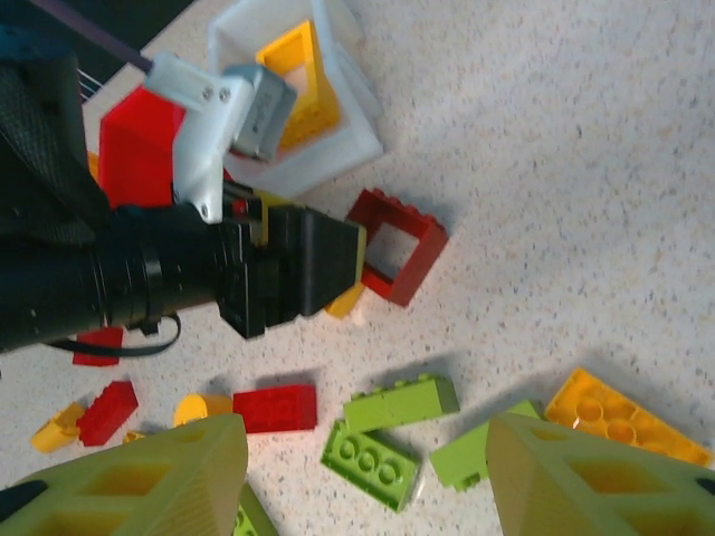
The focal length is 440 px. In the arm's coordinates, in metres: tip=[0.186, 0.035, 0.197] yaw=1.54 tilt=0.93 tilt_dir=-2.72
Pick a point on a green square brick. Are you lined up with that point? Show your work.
Green square brick: pixel (460, 460)
Going straight down, the gripper lands at: (532, 430)
Error right in the picture: about -0.033 m
Error up in the picture: about -0.015 m
Picture right, in the arm's axes = (cos(yaw), sin(yaw)) = (cos(1.54), sin(1.54)) = (0.031, 1.000)
Picture up, in the arm's axes = (-sin(yaw), cos(yaw)) = (-1.000, 0.031)
Move = error right * picture right + error up * picture up = -0.033 * (0.031, 1.000) + (-0.015) * (-1.000, 0.031) = (0.014, -0.033) m
Target = tip + move = (0.186, 0.035) + (0.014, -0.033) = (0.200, 0.002) m
Distance to move = sqrt(0.014^2 + (-0.033)^2) = 0.036 m
Lined up (within 0.02 m)? 0.036 >= 0.02, so no
